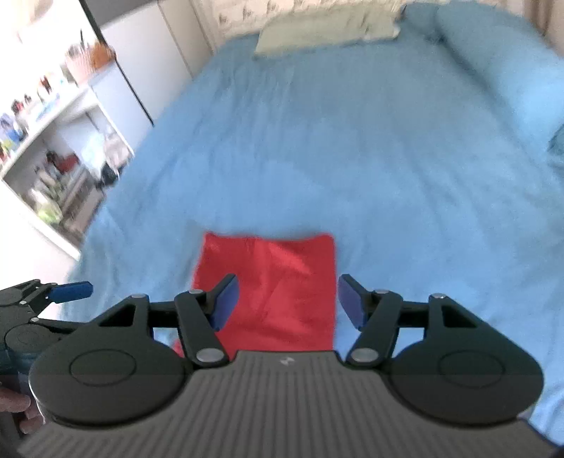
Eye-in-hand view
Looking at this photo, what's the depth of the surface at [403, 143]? 0.591 metres
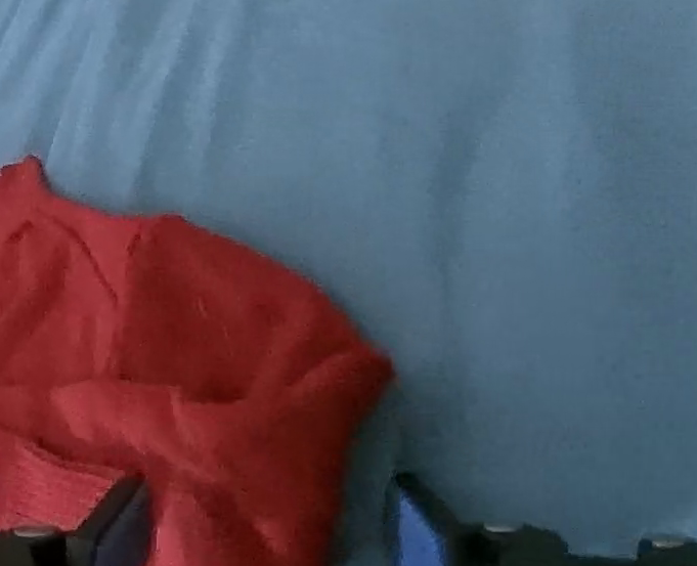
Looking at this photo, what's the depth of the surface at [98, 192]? 0.276 metres
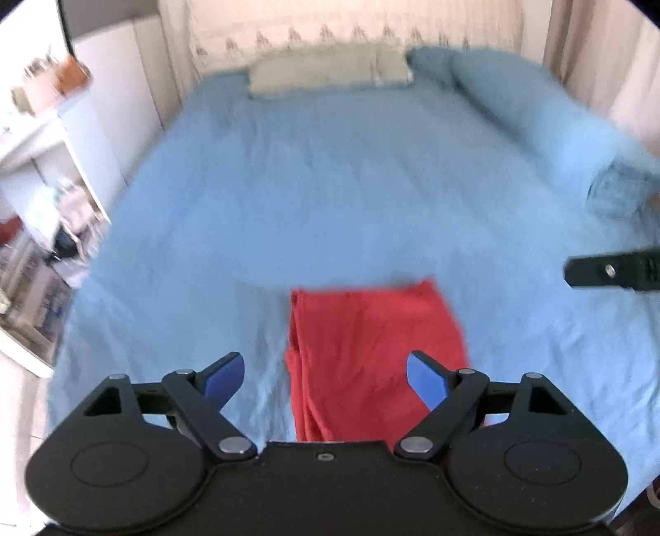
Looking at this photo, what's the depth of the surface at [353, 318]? 0.428 metres
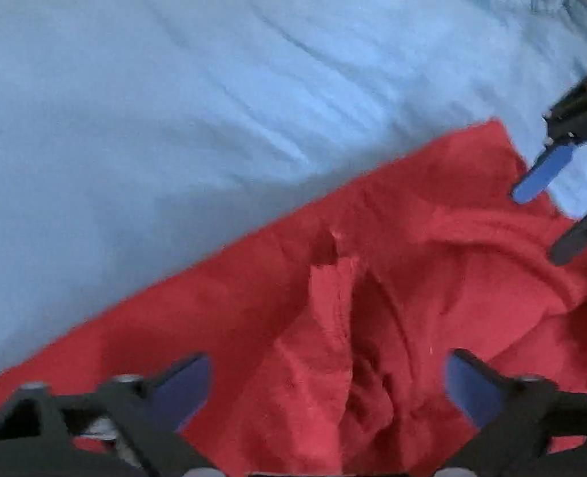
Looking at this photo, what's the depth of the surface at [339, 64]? 0.355 metres
